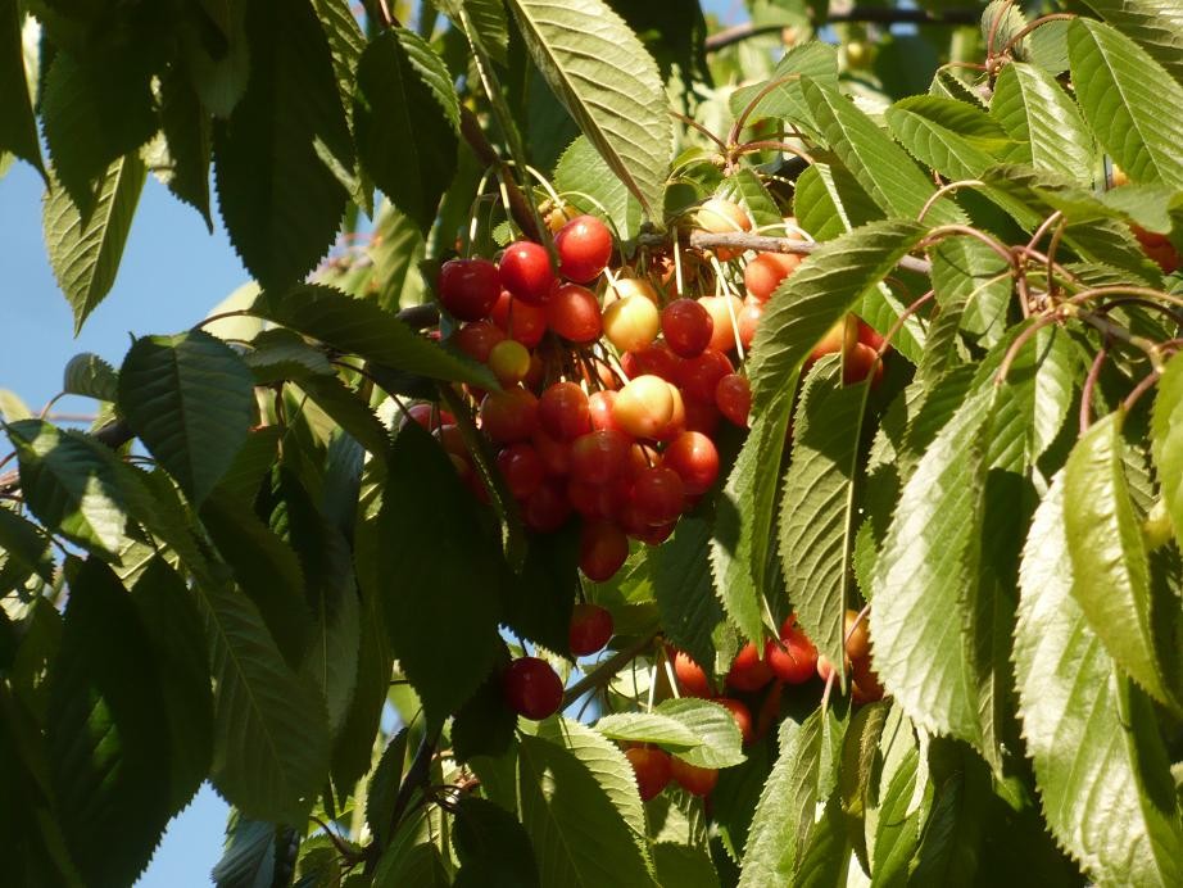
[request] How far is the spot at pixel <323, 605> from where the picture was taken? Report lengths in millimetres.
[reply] 666 mm
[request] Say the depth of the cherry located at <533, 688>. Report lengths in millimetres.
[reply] 683 mm
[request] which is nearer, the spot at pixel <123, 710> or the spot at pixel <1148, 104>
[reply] The spot at pixel <123, 710>
